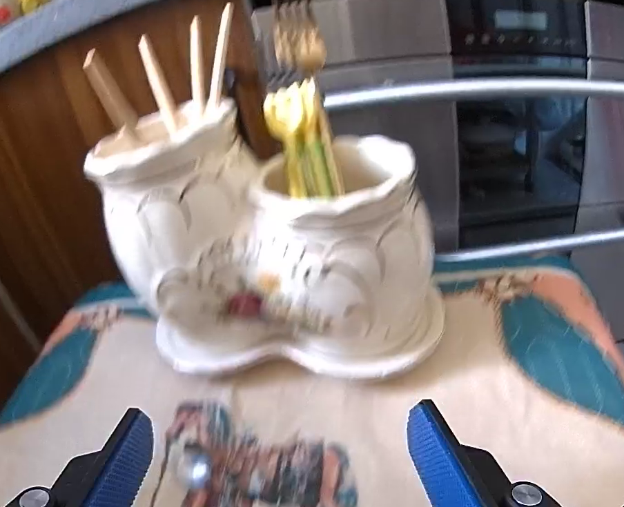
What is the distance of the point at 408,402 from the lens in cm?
21.8

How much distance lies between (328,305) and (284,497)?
0.097 meters

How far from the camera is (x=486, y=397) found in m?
0.209

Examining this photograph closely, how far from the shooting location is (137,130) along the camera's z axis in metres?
0.230

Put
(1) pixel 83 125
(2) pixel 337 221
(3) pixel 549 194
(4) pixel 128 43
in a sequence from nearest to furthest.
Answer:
(2) pixel 337 221, (4) pixel 128 43, (1) pixel 83 125, (3) pixel 549 194

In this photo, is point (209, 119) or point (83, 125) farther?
point (83, 125)

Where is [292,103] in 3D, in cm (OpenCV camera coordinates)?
(-0.9, -8.0, 21.7)

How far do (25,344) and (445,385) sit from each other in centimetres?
64.9

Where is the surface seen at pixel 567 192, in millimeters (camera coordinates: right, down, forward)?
(349, -92, 505)

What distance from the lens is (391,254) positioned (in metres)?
0.187

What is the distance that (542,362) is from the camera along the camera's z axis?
0.219 metres

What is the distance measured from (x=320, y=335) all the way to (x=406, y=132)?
1.052 ft

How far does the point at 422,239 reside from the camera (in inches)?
7.87

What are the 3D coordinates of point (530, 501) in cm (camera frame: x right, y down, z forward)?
(4.5, 4.7, 6.6)

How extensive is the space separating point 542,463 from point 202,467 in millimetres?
176

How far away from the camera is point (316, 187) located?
0.733 feet

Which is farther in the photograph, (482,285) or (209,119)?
(482,285)

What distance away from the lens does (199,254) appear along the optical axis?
19.7cm

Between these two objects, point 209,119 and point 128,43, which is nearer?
point 209,119

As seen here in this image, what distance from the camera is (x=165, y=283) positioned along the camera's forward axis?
0.203 m

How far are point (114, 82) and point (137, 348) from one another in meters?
0.297

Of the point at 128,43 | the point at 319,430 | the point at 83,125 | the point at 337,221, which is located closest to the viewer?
the point at 337,221
